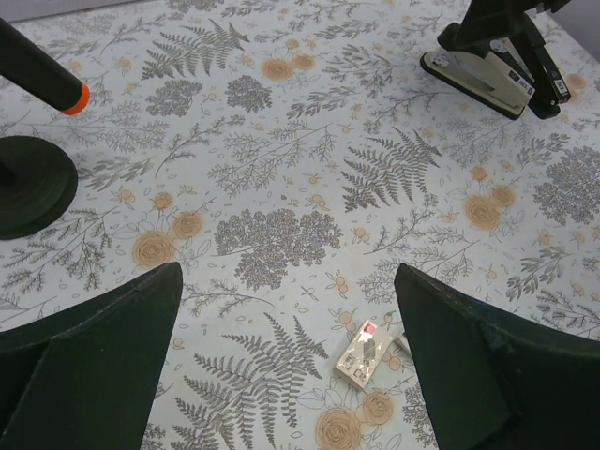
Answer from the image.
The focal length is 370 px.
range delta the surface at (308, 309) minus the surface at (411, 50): -184mm
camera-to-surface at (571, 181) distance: 465mm
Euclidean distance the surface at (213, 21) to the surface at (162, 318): 507mm
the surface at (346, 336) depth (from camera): 347mm
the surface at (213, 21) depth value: 512mm
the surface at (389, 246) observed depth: 393mm
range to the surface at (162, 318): 128mm
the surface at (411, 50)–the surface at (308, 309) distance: 418mm
